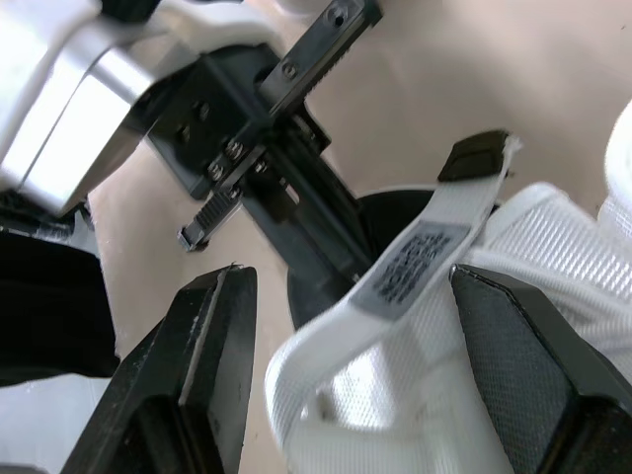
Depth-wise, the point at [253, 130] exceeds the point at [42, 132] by 38 millimeters.
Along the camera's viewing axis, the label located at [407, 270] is 102 millimeters out.
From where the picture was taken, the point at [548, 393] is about 63 millimeters away.
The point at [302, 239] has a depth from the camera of 127 millimeters.
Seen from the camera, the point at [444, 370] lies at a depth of 96 millimeters.
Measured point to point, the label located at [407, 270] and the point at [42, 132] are 88 millimeters apart.
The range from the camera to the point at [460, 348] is 97 millimeters.
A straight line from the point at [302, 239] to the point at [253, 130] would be 37 millimeters long.
